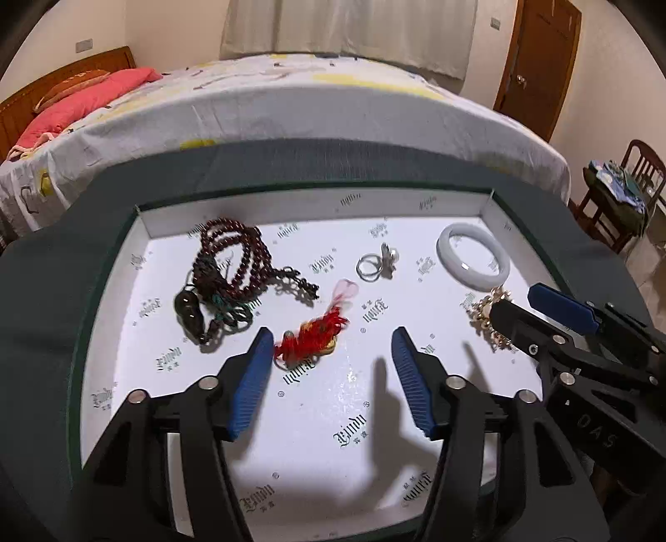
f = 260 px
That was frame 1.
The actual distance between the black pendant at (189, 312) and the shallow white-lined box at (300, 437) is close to 3.6 inches.
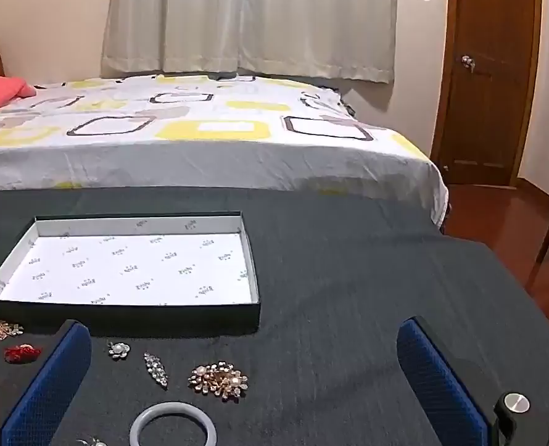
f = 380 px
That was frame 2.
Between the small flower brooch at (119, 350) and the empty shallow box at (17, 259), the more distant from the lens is the empty shallow box.
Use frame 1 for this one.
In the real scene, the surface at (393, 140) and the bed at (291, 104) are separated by 7.0 inches, point to point.
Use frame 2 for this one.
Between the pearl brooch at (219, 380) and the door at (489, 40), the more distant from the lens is the door.
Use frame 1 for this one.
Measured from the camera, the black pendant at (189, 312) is 5.1 inches away.
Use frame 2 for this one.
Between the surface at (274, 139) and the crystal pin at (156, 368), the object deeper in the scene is the surface at (274, 139).
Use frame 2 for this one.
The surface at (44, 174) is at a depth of 29.3 inches.
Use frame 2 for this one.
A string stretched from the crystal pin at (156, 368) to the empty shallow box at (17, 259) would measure 11.4 inches.
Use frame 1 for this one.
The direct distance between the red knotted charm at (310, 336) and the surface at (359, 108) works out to 14.6 inches.
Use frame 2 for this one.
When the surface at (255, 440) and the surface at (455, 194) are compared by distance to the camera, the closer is the surface at (255, 440).
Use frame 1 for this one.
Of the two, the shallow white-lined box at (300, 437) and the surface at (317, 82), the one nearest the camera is the shallow white-lined box at (300, 437).
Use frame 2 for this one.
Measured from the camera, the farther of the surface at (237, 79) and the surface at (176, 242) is the surface at (237, 79).
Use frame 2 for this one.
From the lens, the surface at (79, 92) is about 61.8 inches away.
